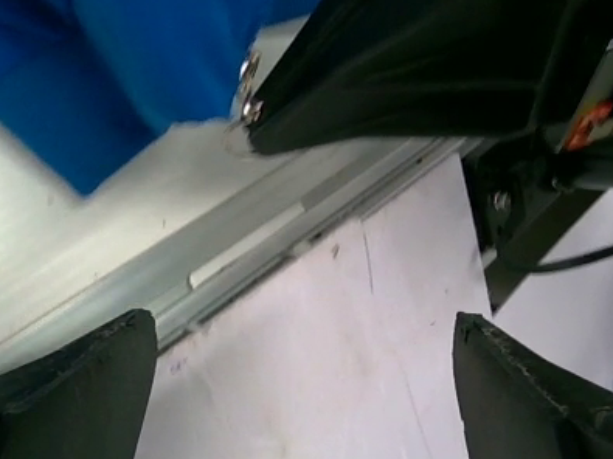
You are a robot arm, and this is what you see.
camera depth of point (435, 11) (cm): 12.9
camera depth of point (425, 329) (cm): 37.0
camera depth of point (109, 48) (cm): 15.6
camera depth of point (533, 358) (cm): 10.5
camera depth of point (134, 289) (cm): 25.2
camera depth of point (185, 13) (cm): 15.5
